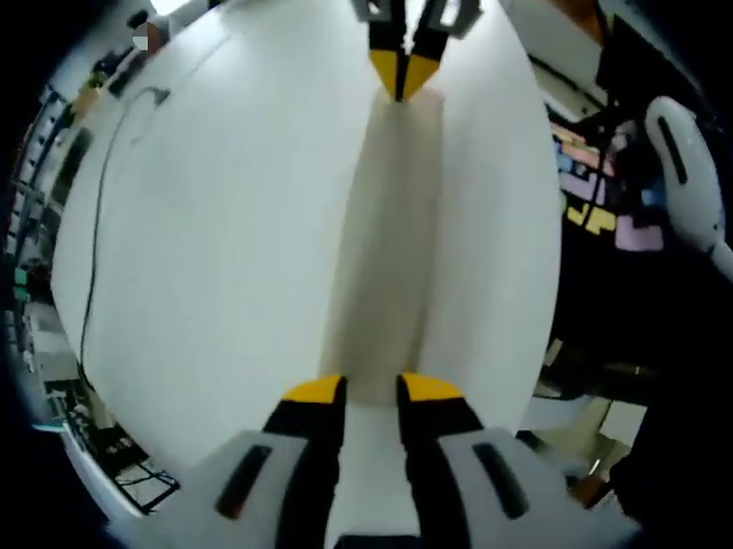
**Question:** 7 cm: is the long cream strip at pixel x=383, y=240 farther than that from the camera? Answer yes or no.
**Answer:** yes

**Question:** Please verify whether the lens is less than 20 cm from the surface at x=268, y=365. Answer yes or no.
**Answer:** yes

**Question:** Say whether the surface at x=383, y=220 is located less than 25 cm from the camera that shot this. Answer yes or no.
**Answer:** yes

**Question:** So how far away from us is the white table at pixel x=217, y=229 in this picture? Reply in plain English.
**Answer:** Around 16.7 cm.

